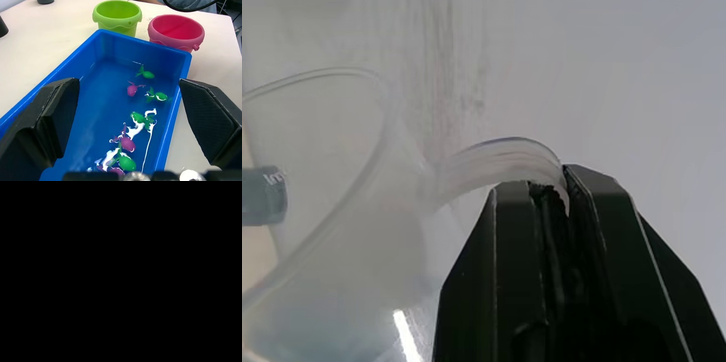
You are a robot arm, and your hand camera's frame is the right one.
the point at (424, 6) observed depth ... 0.510 metres
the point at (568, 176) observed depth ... 0.085 metres
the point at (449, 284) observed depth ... 0.068 metres
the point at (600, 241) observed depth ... 0.067 metres
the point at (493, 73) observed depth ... 0.535 metres
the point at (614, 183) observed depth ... 0.080 metres
